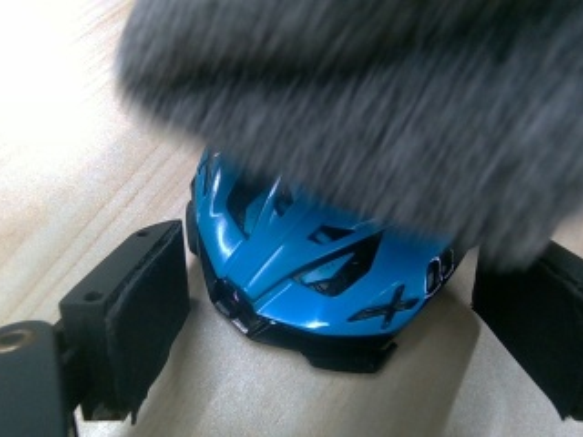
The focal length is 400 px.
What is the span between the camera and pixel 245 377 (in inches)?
3.81

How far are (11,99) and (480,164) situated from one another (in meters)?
0.15

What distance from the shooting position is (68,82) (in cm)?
14.3

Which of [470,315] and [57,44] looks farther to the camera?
[57,44]

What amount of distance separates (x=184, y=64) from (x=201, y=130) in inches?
0.44

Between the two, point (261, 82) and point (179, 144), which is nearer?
point (261, 82)

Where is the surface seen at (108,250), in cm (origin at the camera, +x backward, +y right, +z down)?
(-11.2, -5.2, 0.9)

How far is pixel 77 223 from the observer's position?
0.12m

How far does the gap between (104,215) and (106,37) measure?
0.08 metres

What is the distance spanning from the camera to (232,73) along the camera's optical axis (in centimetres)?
6.4

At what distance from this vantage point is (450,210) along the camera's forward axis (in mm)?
63

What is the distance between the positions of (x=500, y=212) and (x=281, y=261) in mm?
40

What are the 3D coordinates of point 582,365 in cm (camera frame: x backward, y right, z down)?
(-6.0, 4.5, 2.3)

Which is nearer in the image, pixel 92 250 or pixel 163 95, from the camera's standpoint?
pixel 163 95

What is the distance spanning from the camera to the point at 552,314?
2.59 inches

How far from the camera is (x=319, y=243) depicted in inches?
3.17

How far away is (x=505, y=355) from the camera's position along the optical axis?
102 mm
